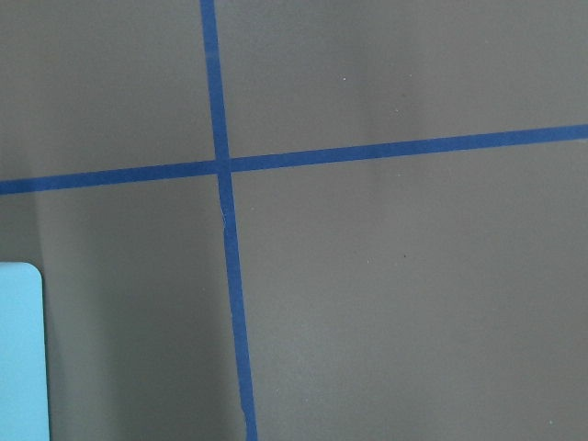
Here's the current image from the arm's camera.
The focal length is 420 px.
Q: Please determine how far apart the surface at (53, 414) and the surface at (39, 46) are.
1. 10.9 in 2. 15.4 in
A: 1
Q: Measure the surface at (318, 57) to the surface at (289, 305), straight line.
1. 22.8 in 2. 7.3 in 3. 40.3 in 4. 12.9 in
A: 2
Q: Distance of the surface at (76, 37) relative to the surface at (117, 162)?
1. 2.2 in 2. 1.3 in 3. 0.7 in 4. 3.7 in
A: 4
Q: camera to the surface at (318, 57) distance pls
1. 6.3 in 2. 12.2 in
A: 2
